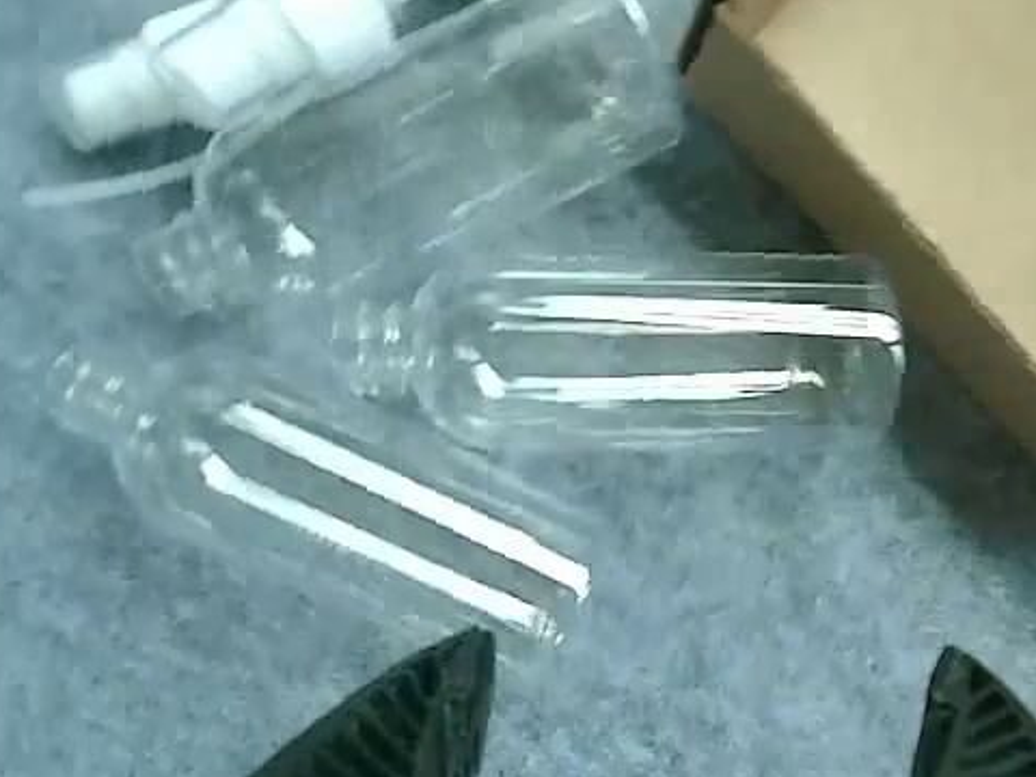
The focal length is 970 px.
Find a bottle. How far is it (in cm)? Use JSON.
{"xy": [337, 497], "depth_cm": 21.7}
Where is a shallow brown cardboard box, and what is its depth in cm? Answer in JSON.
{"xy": [1000, 126], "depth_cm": 22.5}
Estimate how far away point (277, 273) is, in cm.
21.4
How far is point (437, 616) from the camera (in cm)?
22.1
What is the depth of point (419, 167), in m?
0.21
